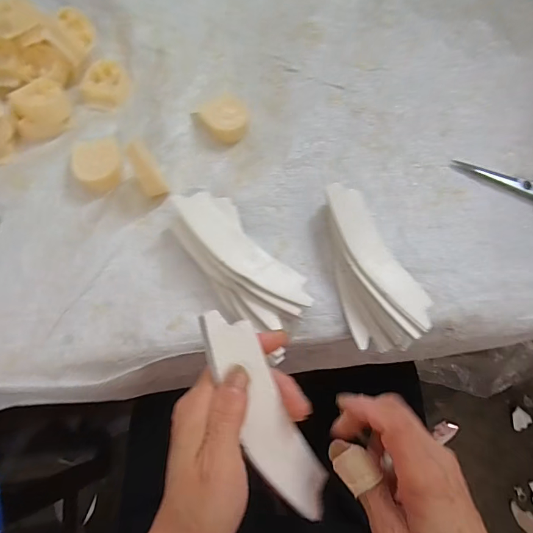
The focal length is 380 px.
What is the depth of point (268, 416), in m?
0.230
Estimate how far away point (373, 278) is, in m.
0.336
